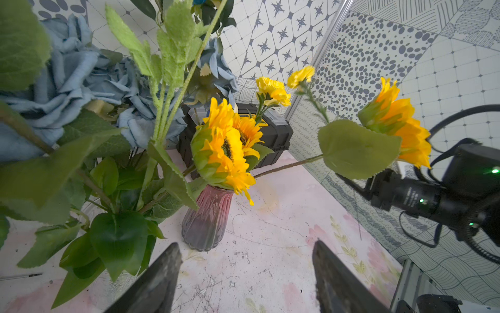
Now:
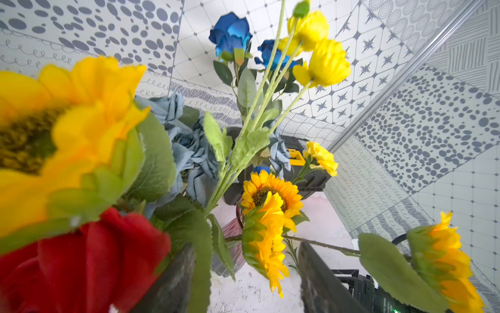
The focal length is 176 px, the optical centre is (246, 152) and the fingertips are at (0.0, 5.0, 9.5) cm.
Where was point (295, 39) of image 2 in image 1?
out of view
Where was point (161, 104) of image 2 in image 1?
[56, 27]
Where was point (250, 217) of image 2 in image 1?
[199, 130]
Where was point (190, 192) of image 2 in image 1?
[127, 137]
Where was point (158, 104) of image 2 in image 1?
[50, 26]
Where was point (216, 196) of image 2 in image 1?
[159, 131]
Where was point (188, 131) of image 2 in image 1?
[106, 60]
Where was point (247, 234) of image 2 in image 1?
[196, 144]
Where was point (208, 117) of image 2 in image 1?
[115, 16]
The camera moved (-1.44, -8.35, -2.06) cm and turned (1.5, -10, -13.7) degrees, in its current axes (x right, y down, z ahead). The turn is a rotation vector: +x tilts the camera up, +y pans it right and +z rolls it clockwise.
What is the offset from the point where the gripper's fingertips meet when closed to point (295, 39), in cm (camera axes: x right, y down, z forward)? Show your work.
Match in image 1: out of view, so can't triangulate
Depth by eye ≈ 19.5 cm
Right of the camera ≈ 5.5 cm
Down from the camera ≈ -11.7 cm
From the fingertips = (right, down, depth) − fingertips = (5.5, -11.7, 19.5) − (0.0, 5.0, 9.5) = (5.5, -16.7, 10.0) cm
Between the fingers? no
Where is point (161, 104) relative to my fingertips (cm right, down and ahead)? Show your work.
Match in image 1: (56, 27)
Lens distortion: small
Corrected for the turn = (56, 27) rotated by (-1.5, 10, 13.7) degrees = (142, 18)
Shift in y = 18 − 104 = -86 px
Pixels from centre = 18 − 152 = -134 px
Depth = (focal length × move down − pixels from centre × move ahead) ÷ shift = (176 × (-8.35) − (-134) × (-2.06)) ÷ (-86) = (-1469.6 − 276.04) ÷ (-86) = -1745.64 ÷ (-86) = 20.3 cm
Right of the camera ≈ -9.8 cm
Down from the camera ≈ -5.2 cm
From the fingertips = (right, down, depth) − fingertips = (-9.8, -5.2, 20.3) − (0.0, 5.0, 9.5) = (-9.8, -10.2, 10.8) cm
Between the fingers? no
